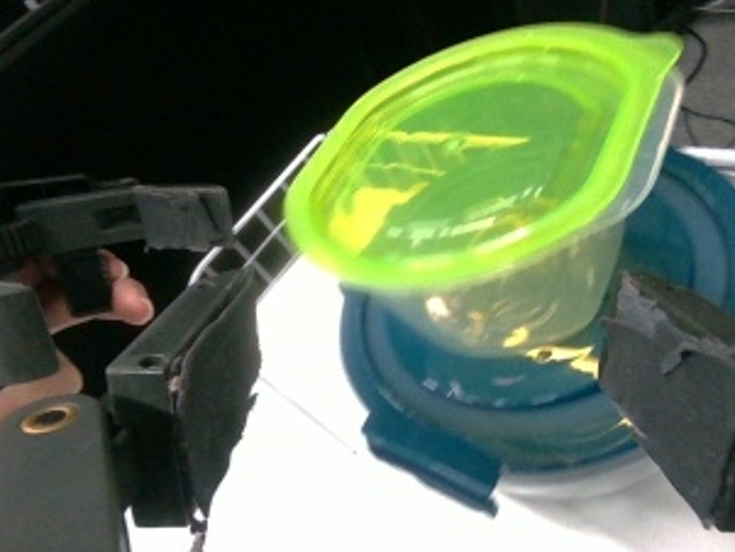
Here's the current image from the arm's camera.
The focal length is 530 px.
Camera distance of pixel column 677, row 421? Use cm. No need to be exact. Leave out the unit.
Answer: 8
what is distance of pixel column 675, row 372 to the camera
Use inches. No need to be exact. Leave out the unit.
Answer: 3
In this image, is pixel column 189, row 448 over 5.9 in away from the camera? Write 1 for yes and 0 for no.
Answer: 0
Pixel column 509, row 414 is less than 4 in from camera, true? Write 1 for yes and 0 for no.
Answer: 0
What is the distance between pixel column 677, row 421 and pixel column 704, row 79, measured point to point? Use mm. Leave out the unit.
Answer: 1762
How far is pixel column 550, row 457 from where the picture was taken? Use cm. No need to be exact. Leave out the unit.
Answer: 15
